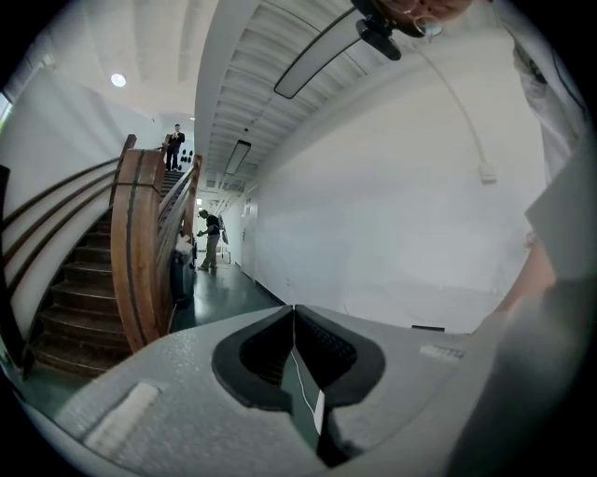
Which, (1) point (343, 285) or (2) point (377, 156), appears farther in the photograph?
(1) point (343, 285)

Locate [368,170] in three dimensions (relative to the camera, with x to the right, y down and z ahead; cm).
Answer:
(54.9, -49.3, 93.9)

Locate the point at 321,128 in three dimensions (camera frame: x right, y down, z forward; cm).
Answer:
(28.8, -123.6, 136.4)

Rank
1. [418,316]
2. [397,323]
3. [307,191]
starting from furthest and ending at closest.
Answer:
1. [307,191]
2. [397,323]
3. [418,316]

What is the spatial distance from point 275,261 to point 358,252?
4.393ft

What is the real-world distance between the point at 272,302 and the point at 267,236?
106.9cm

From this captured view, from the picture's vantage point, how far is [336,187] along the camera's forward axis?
1.204 metres

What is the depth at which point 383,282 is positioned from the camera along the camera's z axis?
83.2cm

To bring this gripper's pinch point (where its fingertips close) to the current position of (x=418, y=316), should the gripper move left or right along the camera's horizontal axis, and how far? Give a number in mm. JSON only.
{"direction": "right", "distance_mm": 723}

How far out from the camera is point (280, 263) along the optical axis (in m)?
1.956

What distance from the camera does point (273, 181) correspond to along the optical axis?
2.258 meters

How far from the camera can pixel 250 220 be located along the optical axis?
10.309 feet

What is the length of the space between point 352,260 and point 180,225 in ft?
7.321

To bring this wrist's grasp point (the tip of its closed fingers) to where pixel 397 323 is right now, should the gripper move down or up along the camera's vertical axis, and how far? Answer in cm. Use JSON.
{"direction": "down", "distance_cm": 51.7}

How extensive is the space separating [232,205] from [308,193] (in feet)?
12.467

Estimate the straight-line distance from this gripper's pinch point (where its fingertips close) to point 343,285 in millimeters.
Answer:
1119

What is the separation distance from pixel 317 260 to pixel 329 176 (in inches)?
32.42

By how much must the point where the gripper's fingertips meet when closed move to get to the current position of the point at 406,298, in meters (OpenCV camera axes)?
(0.671, 0.332, 0.589)

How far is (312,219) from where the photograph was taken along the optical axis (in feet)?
4.795

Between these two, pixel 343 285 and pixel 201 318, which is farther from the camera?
pixel 201 318

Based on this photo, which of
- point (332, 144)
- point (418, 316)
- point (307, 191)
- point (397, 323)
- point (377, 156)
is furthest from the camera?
point (307, 191)

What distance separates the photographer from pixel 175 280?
4.544ft

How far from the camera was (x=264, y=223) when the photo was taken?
246.7cm

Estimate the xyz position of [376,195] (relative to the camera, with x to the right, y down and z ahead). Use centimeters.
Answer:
(56.8, -29.1, 89.9)

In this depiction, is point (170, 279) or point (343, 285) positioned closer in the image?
point (343, 285)

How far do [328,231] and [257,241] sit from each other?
175.9 centimetres

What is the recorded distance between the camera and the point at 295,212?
171.3cm
